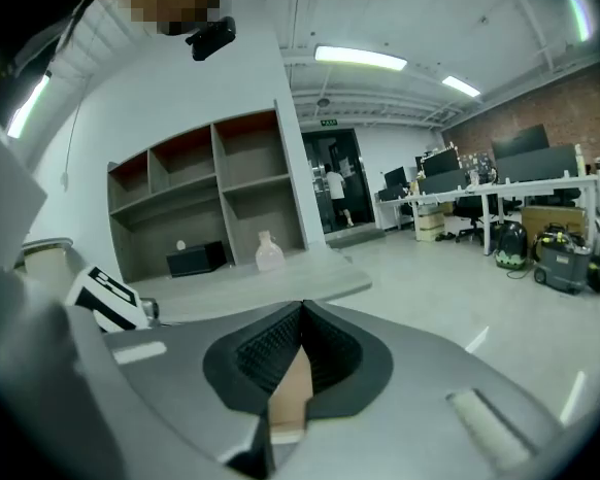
Which one is more distant from the lens: the spot at pixel [419, 317] or the spot at pixel [163, 209]?
The spot at pixel [419, 317]
What depth does the camera see the spot at pixel [372, 260] at (mm)? Roughly is fine.
2046 millimetres
If you measured straight from the spot at pixel [268, 210] to the spot at pixel [287, 182] with a ruler, what would you get (mm)? Roughly is fine.
143 millimetres
How far is the spot at pixel [230, 187] from me, looking through this camera (mm)? Roughly is fine.
488 millimetres
